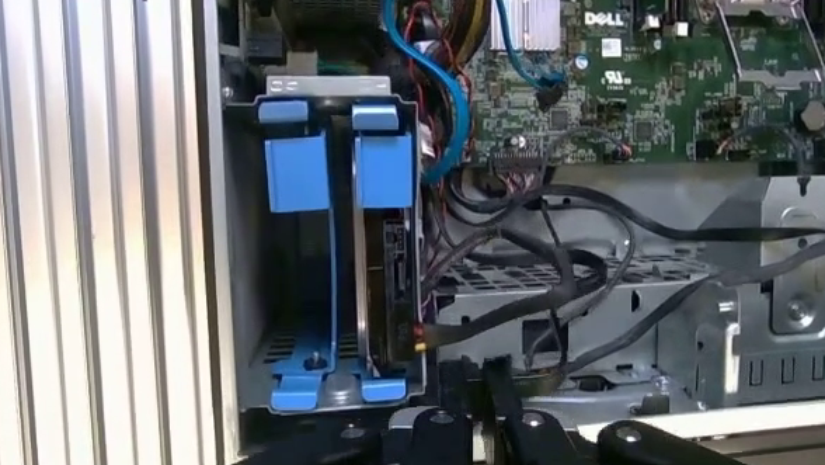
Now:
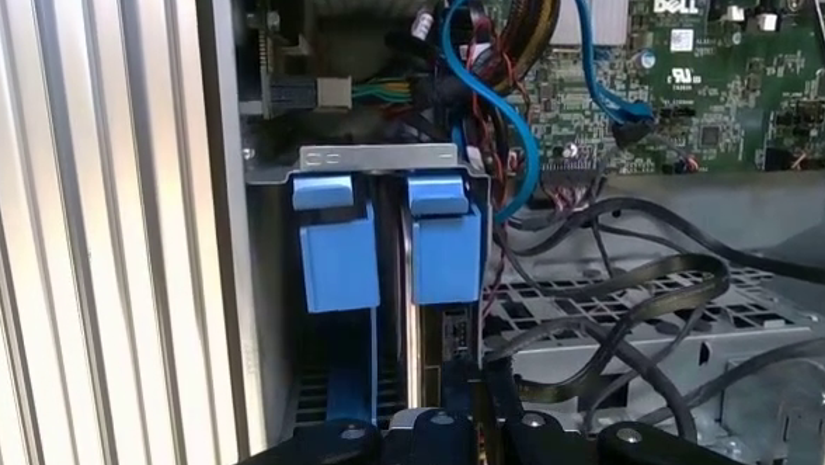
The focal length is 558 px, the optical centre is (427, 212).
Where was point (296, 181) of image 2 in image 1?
[263, 104]
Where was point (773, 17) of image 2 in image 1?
[685, 25]
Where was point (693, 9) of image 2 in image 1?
[619, 21]
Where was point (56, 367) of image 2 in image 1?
[57, 336]
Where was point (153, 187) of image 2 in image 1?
[153, 173]
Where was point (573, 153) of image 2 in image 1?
[521, 144]
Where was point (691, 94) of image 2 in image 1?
[623, 93]
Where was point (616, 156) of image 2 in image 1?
[561, 147]
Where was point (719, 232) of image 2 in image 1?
[657, 215]
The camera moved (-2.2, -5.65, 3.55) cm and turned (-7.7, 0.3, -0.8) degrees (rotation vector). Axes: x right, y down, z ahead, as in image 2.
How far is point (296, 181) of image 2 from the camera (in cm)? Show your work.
Same point in image 1: (263, 104)
Lens distortion: small
With the camera's turn undone = (263, 104) rotated by (7.7, -0.3, 0.8) degrees = (256, 21)
Parallax in y = 21 - 181 = -160 px
Pixels from centre = 21 - 212 = -191 px
Depth = (focal length × move down - pixels from centre × move ahead) / parallax = (558 × (-5.65) - (-191) × 3.55) / (-160) = (-3152.7 - (-678.05)) / (-160) = -2474.65 / (-160) = 15.5 cm
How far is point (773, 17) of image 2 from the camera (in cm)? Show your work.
Same point in image 1: (685, 25)
Lens distortion: small
With the camera's turn undone = (685, 25) rotated by (7.7, -0.3, 0.8) degrees = (699, -58)
Parallax in y = -58 - 17 = -75 px
Pixels from centre = -58 - 212 = -270 px
Depth = (focal length × move down - pixels from centre × move ahead) / parallax = (558 × (-5.65) - (-270) × 3.55) / (-75) = (-3152.7 - (-958.5)) / (-75) = -2194.2 / (-75) = 29.3 cm
